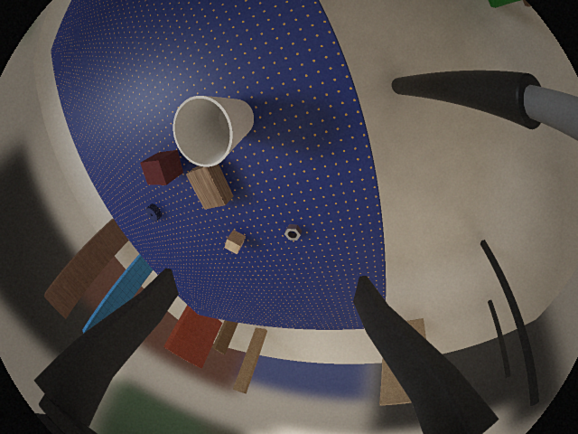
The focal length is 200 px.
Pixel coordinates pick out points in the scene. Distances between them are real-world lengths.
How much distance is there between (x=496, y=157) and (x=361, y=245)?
1.294 m

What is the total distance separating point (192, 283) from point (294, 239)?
1.559 ft

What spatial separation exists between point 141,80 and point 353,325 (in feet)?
2.678

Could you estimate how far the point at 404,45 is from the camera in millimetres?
597

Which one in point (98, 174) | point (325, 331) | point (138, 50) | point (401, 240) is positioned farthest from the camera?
point (325, 331)

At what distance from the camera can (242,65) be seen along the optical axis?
21.3cm

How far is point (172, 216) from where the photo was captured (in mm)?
429

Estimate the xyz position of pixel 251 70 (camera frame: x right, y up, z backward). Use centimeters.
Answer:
(-5.1, 19.7, -21.6)

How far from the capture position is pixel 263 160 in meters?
0.295

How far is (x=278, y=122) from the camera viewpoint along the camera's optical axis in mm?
255

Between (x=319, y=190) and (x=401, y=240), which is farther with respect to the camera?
(x=401, y=240)

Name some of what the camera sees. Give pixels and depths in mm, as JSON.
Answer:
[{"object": "cube", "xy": [235, 241], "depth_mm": 381}, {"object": "block", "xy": [209, 186], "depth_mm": 307}, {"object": "gear", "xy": [153, 212], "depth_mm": 413}, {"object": "nut", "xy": [292, 234], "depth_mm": 363}, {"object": "cup", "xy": [210, 127], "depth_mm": 253}]

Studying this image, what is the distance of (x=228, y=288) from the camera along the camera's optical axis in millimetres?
564

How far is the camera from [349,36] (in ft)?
2.131

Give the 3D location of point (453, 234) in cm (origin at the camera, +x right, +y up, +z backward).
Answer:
(121.4, -13.0, -111.7)

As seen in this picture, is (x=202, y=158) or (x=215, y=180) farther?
(x=215, y=180)

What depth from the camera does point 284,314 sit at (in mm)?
578

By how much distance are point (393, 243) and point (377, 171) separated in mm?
579
